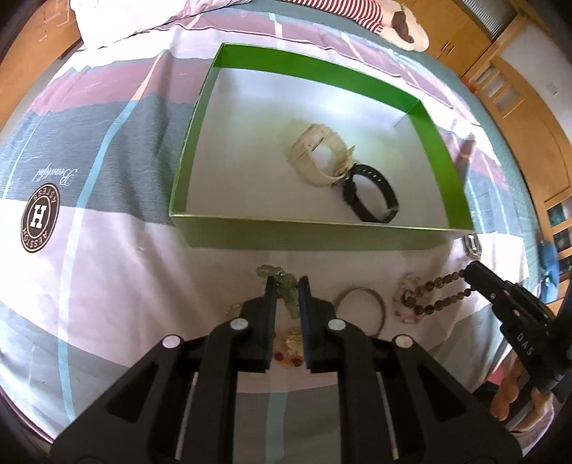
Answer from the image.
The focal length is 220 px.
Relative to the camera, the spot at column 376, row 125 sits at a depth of twenty-nine centimetres.
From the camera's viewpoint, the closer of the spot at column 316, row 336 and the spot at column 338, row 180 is the spot at column 316, row 336.
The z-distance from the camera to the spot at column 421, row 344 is nineteen centimetres.
